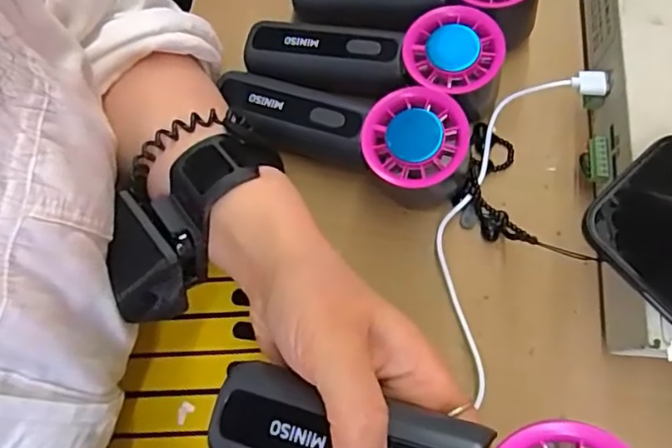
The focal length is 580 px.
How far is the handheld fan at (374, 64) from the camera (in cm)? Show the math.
Edge pixels: (252, 27), (500, 77)
True size ~ 15.6 cm
Size in the image = sqrt((500 - 252)**2 + (77 - 27)**2) = 253 px
Depth = focal length * true size / size in the image = 580 * 15.6 / 253 = 35.8 cm
